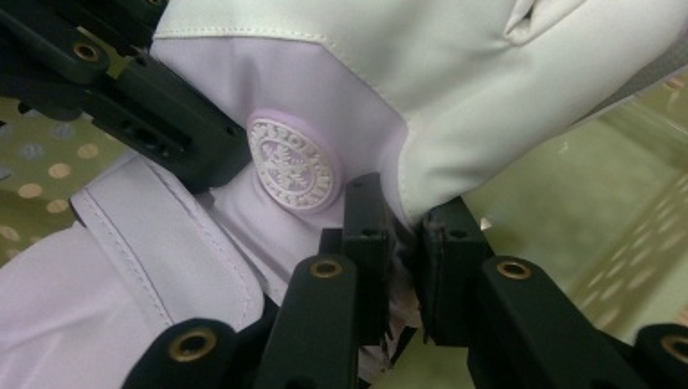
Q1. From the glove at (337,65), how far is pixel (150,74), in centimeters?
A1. About 5.0 cm, straight-line.

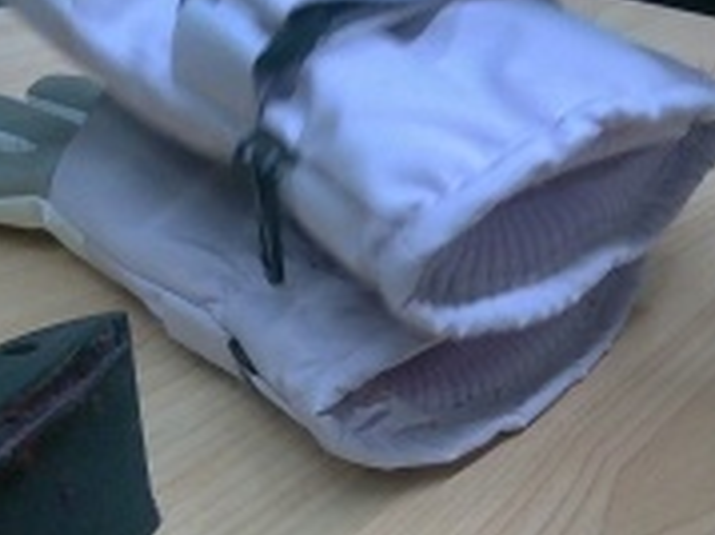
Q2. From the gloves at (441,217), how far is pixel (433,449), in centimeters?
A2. About 5.8 cm, straight-line.

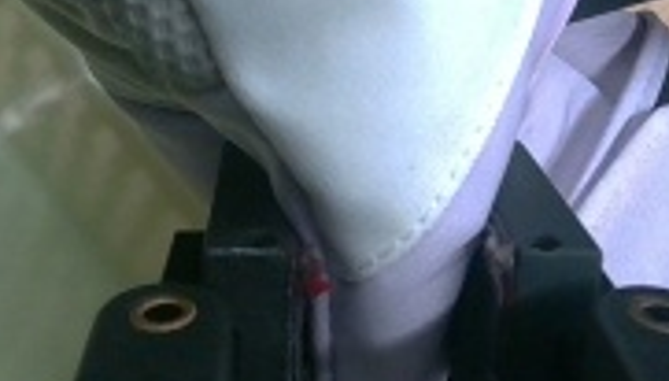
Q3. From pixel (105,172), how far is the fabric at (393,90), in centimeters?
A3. About 22.5 cm, straight-line.

